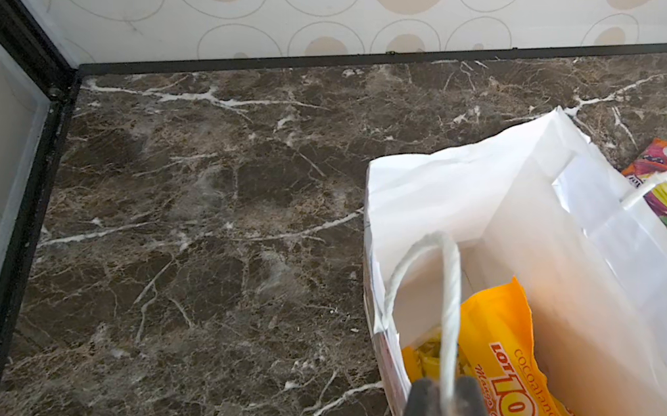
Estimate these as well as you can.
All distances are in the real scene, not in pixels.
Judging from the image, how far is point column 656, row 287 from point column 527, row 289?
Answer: about 125 mm
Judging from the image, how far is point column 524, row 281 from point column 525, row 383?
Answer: about 73 mm
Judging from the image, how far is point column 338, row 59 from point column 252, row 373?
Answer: about 364 mm
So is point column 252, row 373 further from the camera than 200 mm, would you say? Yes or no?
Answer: yes
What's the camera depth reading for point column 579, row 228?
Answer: about 241 mm
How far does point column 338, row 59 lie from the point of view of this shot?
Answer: about 595 mm
